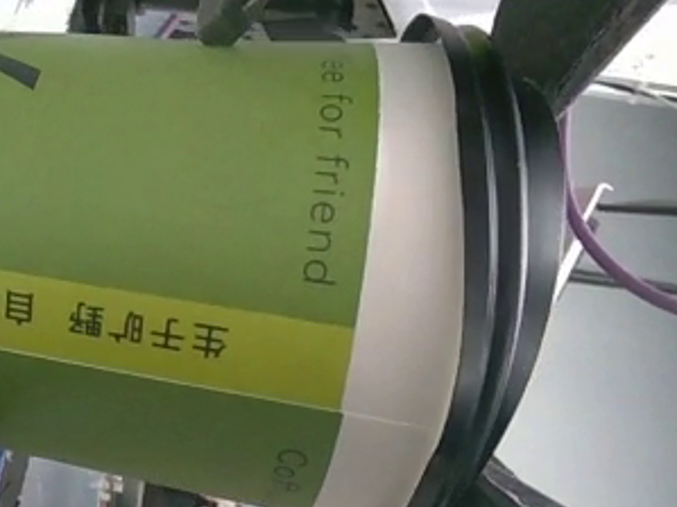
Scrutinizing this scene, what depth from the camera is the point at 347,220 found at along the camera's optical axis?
11.4 cm

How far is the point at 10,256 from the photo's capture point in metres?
0.11

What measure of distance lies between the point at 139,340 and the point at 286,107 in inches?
1.43

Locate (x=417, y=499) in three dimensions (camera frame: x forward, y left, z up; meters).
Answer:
(0.124, -0.011, -0.034)

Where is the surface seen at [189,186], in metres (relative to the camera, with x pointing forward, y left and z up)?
(0.114, 0.019, 0.009)

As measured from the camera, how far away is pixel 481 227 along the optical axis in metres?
0.12

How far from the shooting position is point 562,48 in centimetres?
15.1

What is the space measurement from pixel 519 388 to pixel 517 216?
2.3 centimetres

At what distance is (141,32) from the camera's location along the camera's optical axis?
1.785ft

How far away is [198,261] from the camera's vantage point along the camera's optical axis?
113 millimetres

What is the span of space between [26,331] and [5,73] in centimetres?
3.7

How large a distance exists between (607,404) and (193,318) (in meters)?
3.61

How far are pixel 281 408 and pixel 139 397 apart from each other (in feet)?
0.06

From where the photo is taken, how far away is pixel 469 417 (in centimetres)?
11.7

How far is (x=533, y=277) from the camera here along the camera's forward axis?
4.60 inches

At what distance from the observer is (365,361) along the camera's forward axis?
114 mm

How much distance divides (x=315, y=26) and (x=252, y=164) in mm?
375

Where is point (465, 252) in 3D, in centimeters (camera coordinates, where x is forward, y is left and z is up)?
(11.5, -1.5, 0.0)
